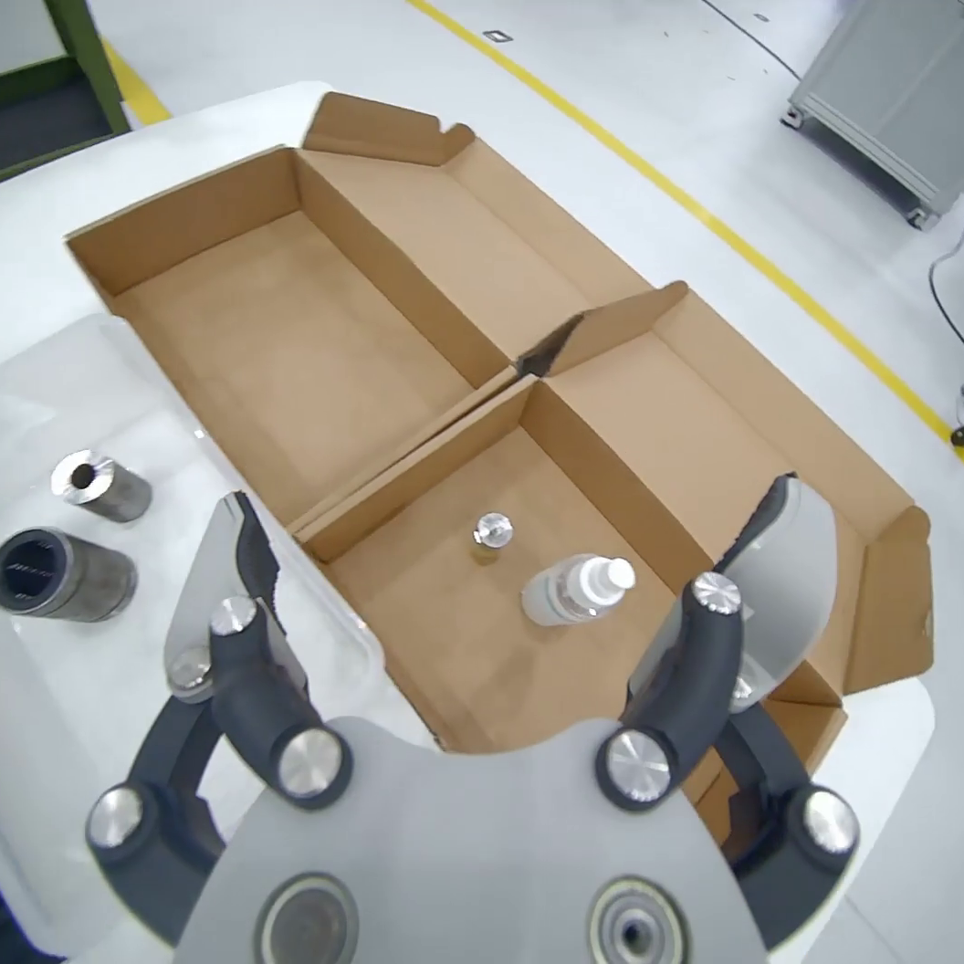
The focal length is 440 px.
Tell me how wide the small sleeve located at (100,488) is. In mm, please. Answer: 38 mm
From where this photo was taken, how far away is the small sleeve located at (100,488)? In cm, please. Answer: 28.0 cm
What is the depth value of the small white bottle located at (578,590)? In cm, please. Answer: 24.1 cm
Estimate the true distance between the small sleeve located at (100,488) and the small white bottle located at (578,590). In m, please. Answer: 0.312 m
